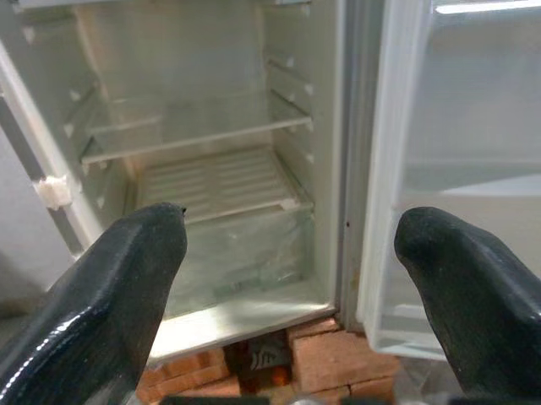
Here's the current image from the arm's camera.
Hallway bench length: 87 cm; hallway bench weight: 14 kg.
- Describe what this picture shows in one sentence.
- An open, empty refrigerator with shelves and a clear lower drawer stands above reddish bricks, with two dark gripper fingers in the foreground.
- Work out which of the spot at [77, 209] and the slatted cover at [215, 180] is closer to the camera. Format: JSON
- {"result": "spot at [77, 209]"}
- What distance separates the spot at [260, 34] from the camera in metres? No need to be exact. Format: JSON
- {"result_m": 0.73}
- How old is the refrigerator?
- I can't tell its age from the photo.
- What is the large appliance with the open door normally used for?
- Keeping food cold
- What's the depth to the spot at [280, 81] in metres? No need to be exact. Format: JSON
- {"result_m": 0.71}
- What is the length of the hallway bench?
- 87 cm
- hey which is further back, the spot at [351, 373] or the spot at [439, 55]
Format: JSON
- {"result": "spot at [351, 373]"}
